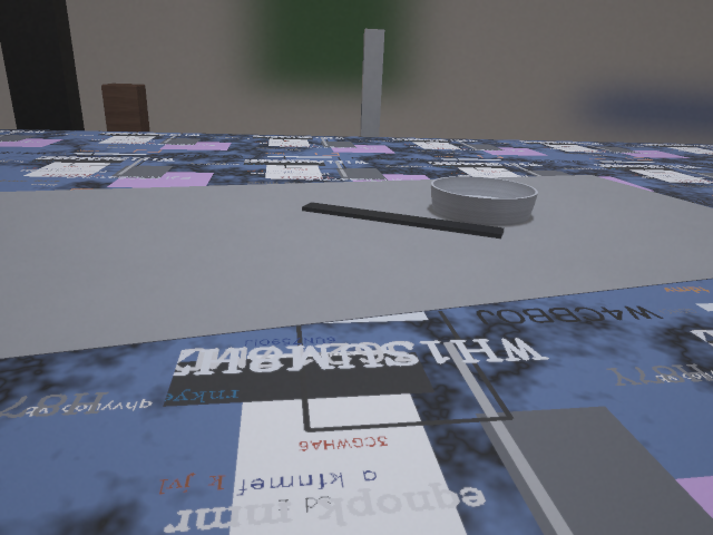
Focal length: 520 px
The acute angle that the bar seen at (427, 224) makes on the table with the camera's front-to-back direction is 70°.
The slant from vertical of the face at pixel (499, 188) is 8°.
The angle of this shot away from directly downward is 69°.
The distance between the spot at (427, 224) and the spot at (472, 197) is 4 centimeters.
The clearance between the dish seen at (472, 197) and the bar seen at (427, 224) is 1 centimeter.
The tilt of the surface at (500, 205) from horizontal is 84°.
